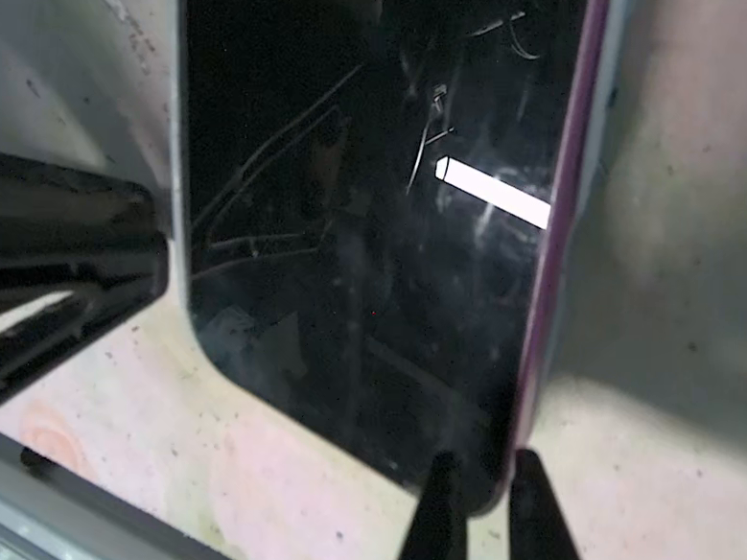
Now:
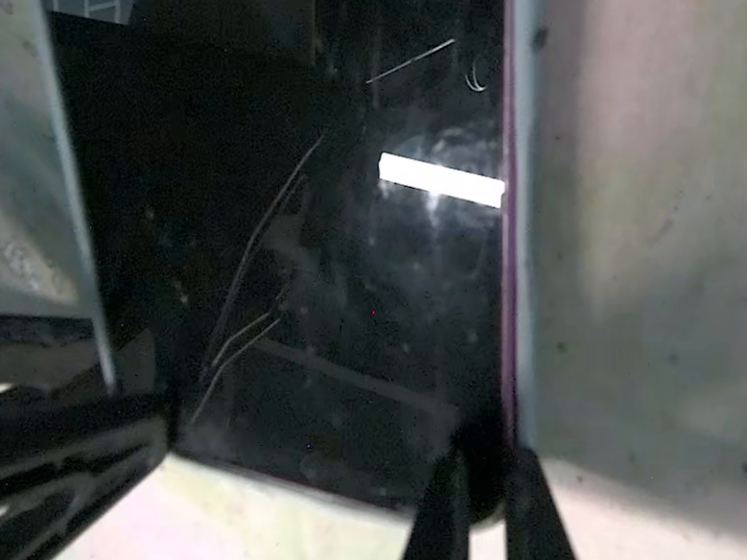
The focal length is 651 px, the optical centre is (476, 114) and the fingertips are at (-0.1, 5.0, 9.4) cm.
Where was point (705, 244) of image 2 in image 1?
out of view
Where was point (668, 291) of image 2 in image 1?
out of view
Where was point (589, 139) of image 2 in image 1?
[739, 151]
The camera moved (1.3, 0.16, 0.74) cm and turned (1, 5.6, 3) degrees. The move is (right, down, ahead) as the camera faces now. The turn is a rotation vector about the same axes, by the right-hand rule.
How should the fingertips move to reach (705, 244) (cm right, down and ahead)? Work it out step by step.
In image 1: out of view, so can't triangulate
Depth ≈ 8.9 cm
Right of the camera ≈ 3.1 cm
Down from the camera ≈ 1.6 cm
Offset = (right, down, depth) − fingertips = (3.1, 1.6, 8.9) − (-0.1, 5.0, 9.4) = (3.2, -3.4, -0.5) cm
Is that point where the fingertips would close? no
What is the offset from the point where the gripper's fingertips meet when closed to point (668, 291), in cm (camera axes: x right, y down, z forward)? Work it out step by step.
In image 1: out of view, so can't triangulate
Depth ≈ 9.2 cm
Right of the camera ≈ 2.7 cm
Down from the camera ≈ 2.3 cm
Offset = (right, down, depth) − fingertips = (2.7, 2.3, 9.2) − (-0.1, 5.0, 9.4) = (2.8, -2.7, -0.2) cm
Is that point where the fingertips would close? no
